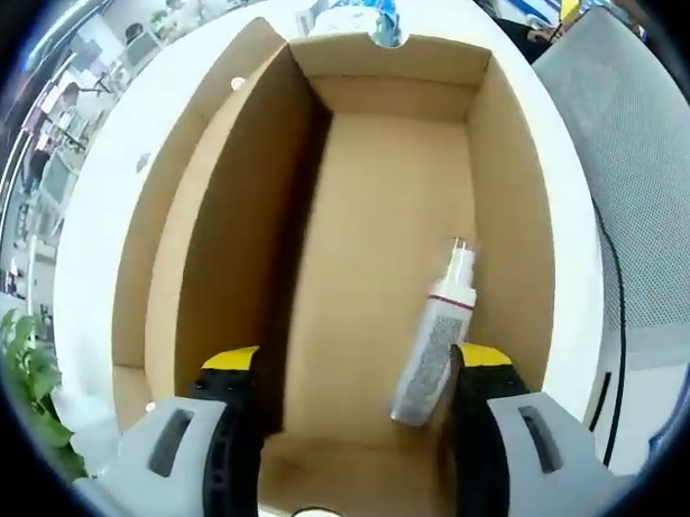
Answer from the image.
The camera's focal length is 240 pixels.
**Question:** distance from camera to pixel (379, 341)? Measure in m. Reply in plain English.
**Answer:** Pixel (379, 341) lies at roughly 0.154 m from the camera.

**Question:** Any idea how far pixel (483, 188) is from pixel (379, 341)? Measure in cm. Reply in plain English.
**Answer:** The straight-line distance between pixel (483, 188) and pixel (379, 341) is 12.9 cm.

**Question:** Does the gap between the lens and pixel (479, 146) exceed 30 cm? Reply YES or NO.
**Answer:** NO

